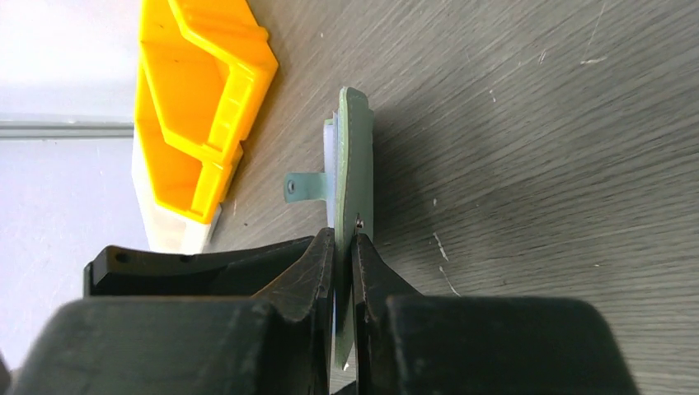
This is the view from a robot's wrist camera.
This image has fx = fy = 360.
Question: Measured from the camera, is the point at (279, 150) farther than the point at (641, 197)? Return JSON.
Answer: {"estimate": true}

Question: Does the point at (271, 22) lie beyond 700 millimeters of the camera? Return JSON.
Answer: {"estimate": false}

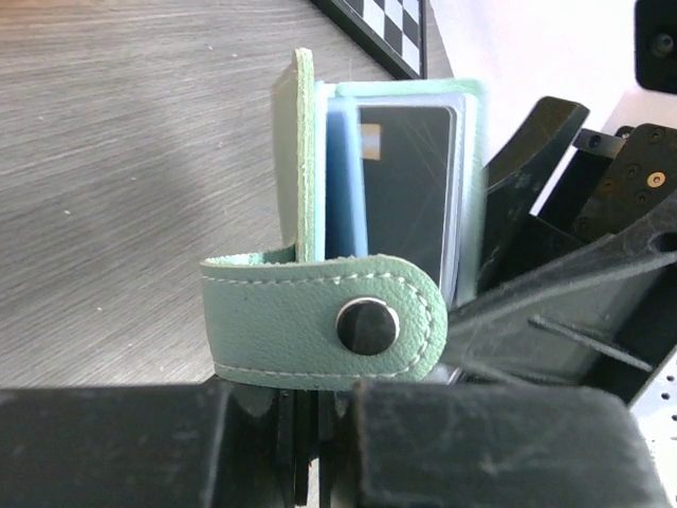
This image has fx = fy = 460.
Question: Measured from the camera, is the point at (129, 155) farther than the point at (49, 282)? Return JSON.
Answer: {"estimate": true}

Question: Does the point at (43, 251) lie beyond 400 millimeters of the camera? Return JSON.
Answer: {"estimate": false}

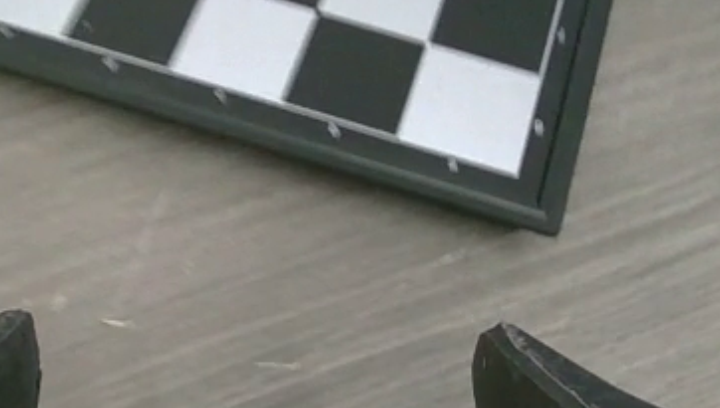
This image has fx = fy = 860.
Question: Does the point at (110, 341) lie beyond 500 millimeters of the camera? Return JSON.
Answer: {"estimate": false}

